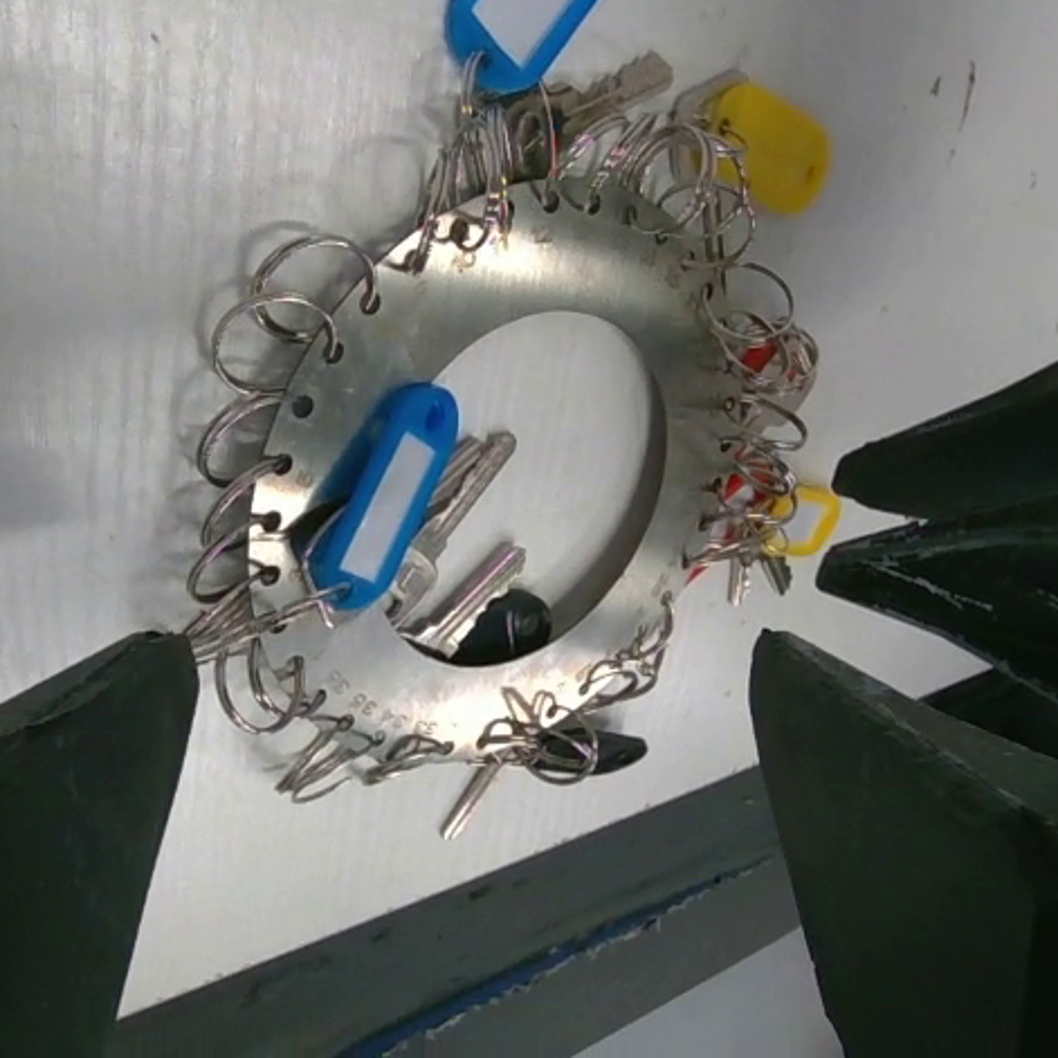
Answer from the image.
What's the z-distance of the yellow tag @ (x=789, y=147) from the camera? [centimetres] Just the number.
24.5
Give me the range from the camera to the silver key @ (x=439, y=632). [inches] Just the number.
9.5
